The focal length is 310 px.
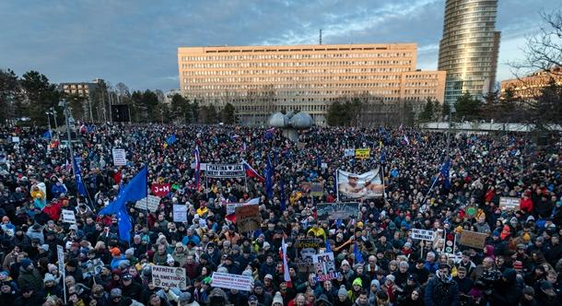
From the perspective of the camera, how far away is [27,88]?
38.6 m

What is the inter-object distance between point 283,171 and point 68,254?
11.3 meters

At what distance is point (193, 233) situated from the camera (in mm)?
8141

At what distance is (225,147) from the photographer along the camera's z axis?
979 inches

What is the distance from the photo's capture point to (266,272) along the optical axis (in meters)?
6.32

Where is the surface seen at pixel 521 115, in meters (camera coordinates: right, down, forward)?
(8.75, -1.36, 11.21)

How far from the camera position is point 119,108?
21906 mm

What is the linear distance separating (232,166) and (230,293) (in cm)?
708

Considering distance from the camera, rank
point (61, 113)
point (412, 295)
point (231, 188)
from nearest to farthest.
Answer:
point (412, 295)
point (231, 188)
point (61, 113)

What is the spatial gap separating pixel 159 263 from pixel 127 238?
1.40 meters

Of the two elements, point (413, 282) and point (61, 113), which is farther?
point (61, 113)

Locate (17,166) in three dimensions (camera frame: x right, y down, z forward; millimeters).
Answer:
(-12875, 652, 15008)

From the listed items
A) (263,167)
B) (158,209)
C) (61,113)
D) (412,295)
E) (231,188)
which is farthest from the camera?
(61,113)

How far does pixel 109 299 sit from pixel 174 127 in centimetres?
3456

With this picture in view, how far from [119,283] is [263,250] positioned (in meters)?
3.04

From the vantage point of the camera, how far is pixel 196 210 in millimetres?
11141

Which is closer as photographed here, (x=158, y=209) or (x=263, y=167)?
(x=158, y=209)

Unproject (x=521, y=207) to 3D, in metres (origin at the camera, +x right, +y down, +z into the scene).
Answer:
(8.18, 1.87, 10.48)

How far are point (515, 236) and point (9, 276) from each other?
37.6 ft

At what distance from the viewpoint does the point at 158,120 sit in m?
66.8

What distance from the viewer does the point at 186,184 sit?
14602mm

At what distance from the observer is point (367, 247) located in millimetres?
7453

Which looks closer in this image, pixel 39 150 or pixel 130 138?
pixel 39 150
